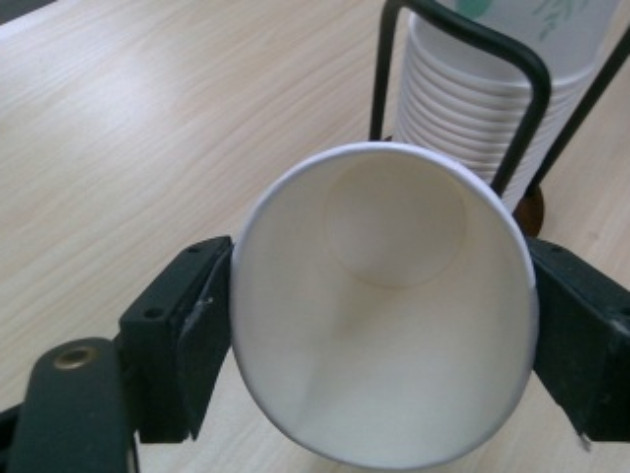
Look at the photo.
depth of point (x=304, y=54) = 332 mm
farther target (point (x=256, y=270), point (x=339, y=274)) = point (x=339, y=274)
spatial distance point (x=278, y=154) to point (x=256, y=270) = 187 mm
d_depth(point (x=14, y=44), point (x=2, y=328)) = 124 mm
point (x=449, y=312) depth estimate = 111 mm
